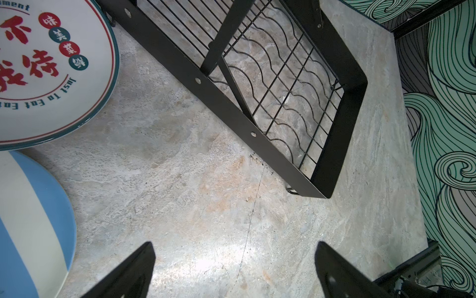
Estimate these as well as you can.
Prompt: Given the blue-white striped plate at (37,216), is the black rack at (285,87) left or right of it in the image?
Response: Right

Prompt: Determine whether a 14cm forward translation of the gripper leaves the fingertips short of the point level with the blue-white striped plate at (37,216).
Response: No

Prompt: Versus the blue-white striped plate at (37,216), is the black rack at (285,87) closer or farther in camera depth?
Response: Farther

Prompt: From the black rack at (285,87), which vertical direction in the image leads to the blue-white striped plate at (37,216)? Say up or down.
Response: Down

